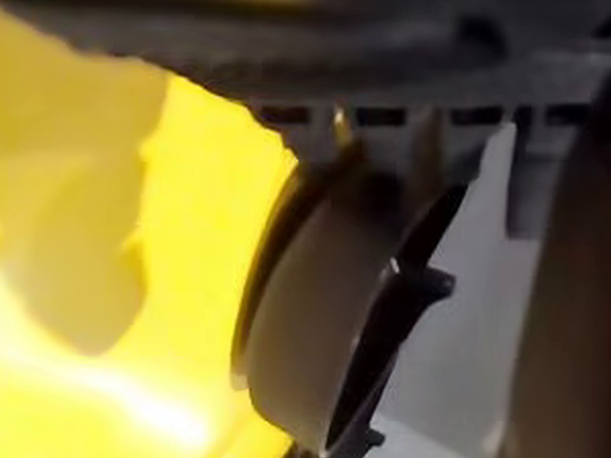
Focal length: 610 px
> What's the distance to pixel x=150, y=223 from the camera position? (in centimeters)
~15.5 centimeters
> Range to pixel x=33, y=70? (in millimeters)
~120 millimeters
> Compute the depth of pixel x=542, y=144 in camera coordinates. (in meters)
~0.095 meters
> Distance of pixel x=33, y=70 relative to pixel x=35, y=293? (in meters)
~0.047 meters
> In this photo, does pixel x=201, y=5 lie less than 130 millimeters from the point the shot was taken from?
yes
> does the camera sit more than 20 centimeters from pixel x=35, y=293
no
